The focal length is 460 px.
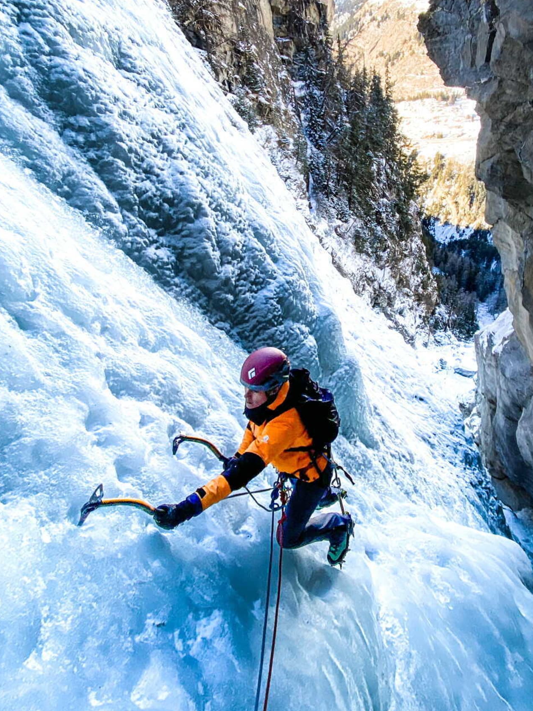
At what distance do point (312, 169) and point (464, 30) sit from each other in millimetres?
13279

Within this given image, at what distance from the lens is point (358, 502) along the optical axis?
16.6 ft

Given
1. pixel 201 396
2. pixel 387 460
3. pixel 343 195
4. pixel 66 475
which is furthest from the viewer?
pixel 343 195

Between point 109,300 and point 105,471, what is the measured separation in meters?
1.28

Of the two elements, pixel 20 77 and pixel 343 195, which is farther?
pixel 343 195

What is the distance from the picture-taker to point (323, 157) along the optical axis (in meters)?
19.8

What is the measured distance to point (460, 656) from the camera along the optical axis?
415 cm

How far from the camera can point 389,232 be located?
69.5 ft

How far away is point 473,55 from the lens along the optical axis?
243 inches

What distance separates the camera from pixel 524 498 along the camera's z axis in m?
9.19

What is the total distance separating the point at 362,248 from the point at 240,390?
52.8 feet

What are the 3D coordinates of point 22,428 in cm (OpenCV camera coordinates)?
(-120, 32, 261)

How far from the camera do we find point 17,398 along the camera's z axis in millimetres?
2653

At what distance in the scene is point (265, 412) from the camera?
2980 mm

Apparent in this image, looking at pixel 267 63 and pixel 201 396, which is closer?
pixel 201 396

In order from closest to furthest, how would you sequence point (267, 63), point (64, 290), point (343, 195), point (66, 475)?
point (66, 475) < point (64, 290) < point (267, 63) < point (343, 195)

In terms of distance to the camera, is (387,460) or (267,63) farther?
(267,63)

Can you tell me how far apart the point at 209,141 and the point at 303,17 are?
21.3 m

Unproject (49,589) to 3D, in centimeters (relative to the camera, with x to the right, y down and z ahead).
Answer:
(-90, 96, 234)

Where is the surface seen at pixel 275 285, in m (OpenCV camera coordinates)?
(0.14, -0.87, 5.34)

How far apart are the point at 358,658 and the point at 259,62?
17.8 m

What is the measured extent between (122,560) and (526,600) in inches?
179

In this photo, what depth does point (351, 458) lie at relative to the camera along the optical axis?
570 cm
